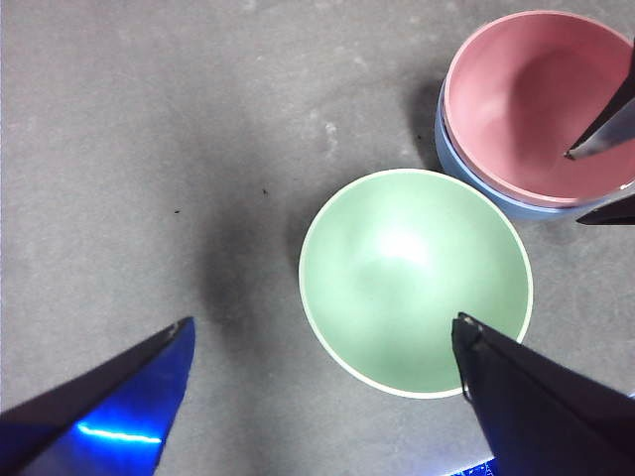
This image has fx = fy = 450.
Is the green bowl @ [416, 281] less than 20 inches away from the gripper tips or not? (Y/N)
Y.
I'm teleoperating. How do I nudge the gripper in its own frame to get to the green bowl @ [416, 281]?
Right by 2.9 inches / down by 3.4 inches / forward by 8.3 inches.
